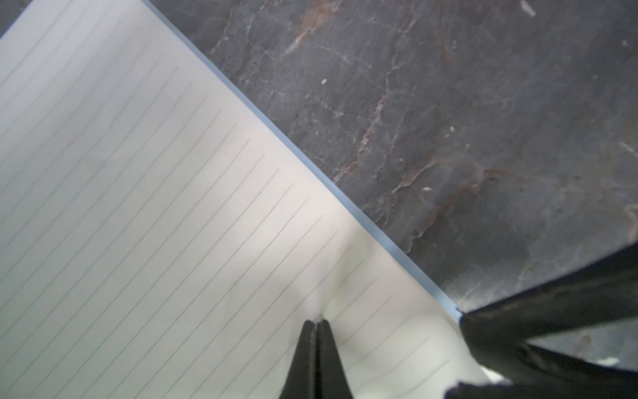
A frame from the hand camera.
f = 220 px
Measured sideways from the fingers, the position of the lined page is sixty-four millimetres to the left.
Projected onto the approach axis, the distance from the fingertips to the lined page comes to twenty-one millimetres.
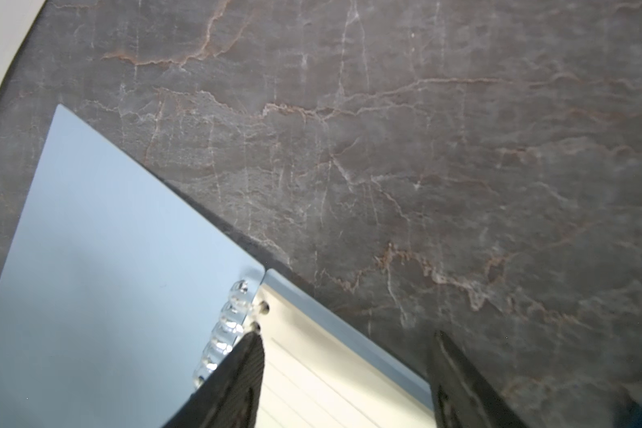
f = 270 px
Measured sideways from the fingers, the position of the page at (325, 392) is nine millimetres to the left.
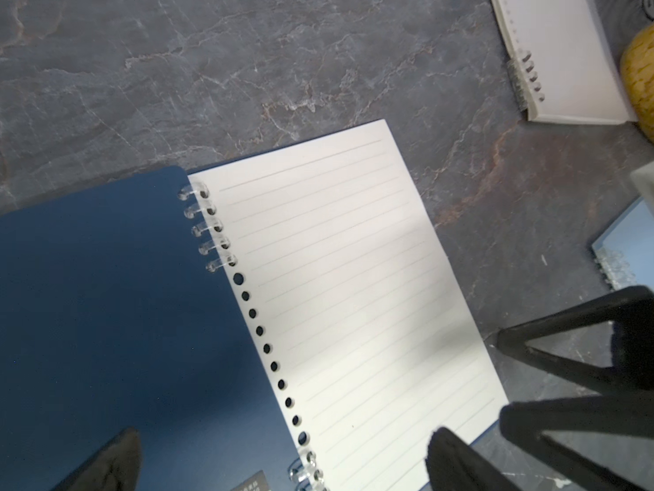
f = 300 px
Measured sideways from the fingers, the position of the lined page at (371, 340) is fifty-one millimetres to the right.
